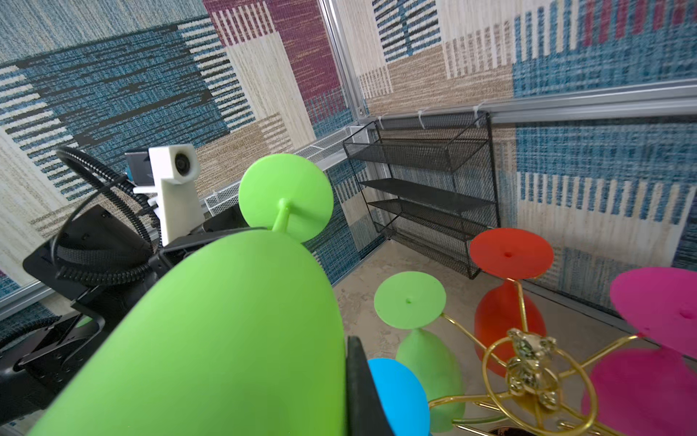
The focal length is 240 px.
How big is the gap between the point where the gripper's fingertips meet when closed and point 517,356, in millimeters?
157

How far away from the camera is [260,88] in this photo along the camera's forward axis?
612 millimetres

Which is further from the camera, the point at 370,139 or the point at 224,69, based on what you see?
the point at 370,139

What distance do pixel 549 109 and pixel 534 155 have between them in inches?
4.43

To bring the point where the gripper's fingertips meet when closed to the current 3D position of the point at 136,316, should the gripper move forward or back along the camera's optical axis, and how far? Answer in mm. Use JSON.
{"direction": "back", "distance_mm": 35}

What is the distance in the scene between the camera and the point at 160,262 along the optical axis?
185mm

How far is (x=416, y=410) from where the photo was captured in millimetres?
179

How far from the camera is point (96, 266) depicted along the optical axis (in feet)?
0.721

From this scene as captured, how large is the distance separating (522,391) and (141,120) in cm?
70.3

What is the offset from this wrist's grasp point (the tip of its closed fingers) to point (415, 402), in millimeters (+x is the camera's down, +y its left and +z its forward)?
(80, -54, 89)

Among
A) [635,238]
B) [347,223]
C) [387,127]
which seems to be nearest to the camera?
[635,238]

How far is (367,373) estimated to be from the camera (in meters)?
0.075

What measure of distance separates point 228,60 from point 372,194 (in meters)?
0.552

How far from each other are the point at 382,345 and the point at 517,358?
0.431m

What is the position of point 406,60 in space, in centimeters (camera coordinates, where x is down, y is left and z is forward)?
(-32.6, -14.0, 55.4)

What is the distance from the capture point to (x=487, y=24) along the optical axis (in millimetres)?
402

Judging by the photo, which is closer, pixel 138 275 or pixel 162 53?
pixel 138 275

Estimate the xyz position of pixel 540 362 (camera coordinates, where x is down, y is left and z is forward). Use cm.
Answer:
(9.2, -13.1, 16.3)

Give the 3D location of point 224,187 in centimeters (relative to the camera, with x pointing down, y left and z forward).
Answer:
(-6.5, 30.0, 61.2)

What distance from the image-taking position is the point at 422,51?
0.513 m

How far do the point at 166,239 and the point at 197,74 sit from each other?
476 mm

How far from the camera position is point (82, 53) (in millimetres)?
440

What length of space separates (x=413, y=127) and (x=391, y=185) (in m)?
0.158

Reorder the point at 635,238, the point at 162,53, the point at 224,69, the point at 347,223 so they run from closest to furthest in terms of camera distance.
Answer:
the point at 635,238 → the point at 162,53 → the point at 224,69 → the point at 347,223

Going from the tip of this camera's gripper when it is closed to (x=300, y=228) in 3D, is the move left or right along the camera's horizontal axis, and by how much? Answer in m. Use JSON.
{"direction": "left", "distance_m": 0.034}

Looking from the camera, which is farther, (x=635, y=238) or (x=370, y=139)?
(x=370, y=139)

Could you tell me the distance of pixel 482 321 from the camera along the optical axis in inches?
12.71
